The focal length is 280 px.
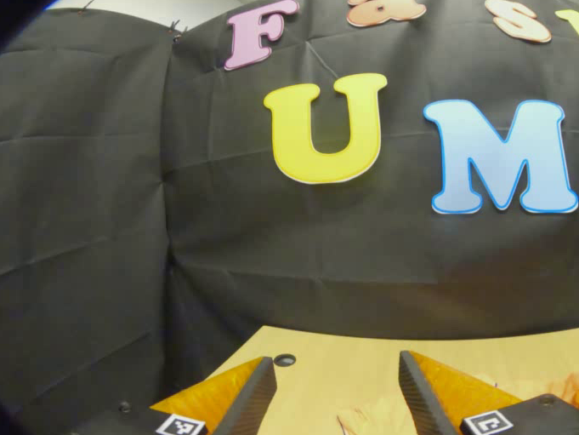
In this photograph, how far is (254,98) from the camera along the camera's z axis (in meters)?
0.792

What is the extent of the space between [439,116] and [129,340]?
3.979 feet

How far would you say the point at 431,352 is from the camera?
531 millimetres

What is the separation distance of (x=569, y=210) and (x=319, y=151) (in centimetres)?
69.1

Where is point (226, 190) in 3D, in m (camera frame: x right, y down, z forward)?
(-0.203, -0.099, 0.854)

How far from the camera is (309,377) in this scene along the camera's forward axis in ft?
1.731

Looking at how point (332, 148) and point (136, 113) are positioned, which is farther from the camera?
point (136, 113)

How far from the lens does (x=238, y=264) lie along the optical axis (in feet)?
2.807

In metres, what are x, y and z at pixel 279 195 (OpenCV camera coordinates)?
(-0.030, -0.071, 0.767)

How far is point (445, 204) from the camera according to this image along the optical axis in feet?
1.848

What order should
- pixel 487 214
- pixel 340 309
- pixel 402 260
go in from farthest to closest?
1. pixel 340 309
2. pixel 402 260
3. pixel 487 214

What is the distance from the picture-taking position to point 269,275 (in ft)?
2.639

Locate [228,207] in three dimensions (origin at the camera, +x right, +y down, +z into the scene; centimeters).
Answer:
(-19.7, -3.8, 85.6)

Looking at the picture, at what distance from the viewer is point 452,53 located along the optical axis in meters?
0.509

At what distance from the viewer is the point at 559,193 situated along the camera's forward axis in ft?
1.352

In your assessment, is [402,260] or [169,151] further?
[169,151]

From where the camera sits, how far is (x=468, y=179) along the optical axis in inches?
21.00

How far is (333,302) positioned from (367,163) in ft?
1.426

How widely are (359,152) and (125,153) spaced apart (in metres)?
0.789

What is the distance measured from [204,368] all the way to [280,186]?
970 mm

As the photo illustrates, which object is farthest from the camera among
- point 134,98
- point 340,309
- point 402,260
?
point 134,98

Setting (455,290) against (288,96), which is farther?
(288,96)

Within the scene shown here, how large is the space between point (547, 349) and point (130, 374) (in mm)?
1284
